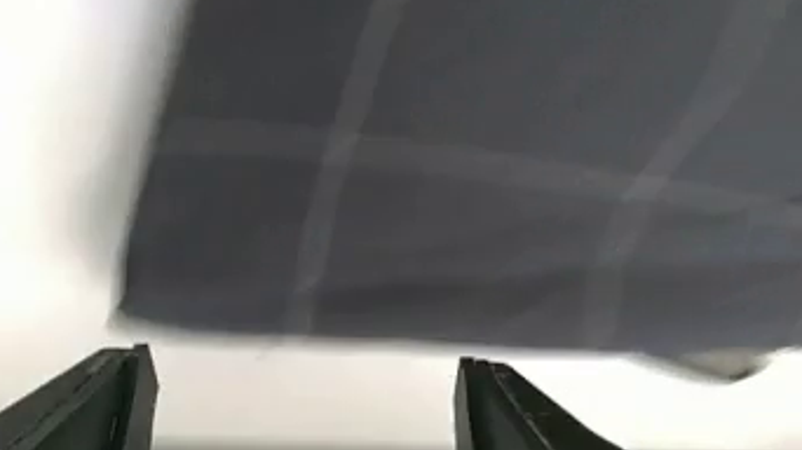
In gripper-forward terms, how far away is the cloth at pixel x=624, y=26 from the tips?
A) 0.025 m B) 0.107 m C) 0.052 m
B
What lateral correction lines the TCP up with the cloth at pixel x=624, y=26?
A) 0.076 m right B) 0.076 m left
A
